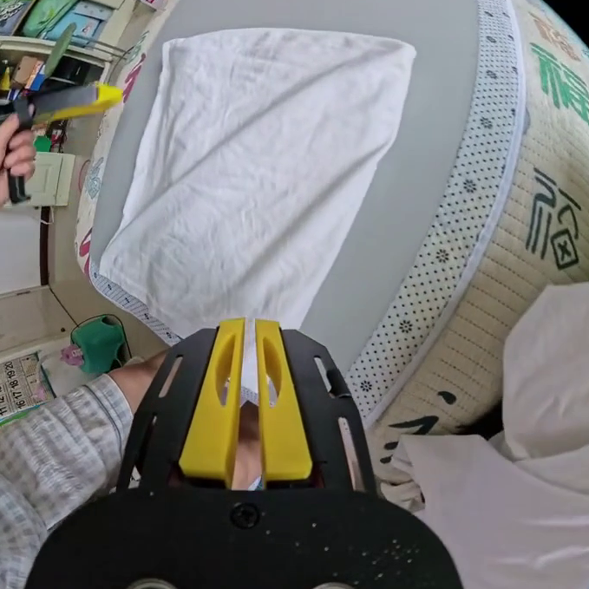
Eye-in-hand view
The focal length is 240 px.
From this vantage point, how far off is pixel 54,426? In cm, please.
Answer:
20.5
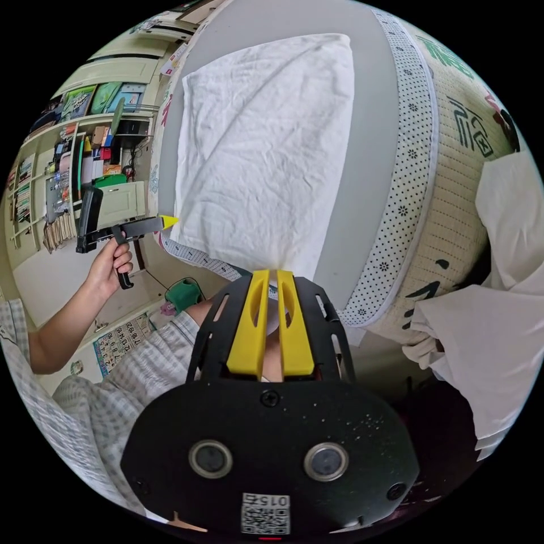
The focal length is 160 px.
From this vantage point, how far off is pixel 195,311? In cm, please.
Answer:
38.7
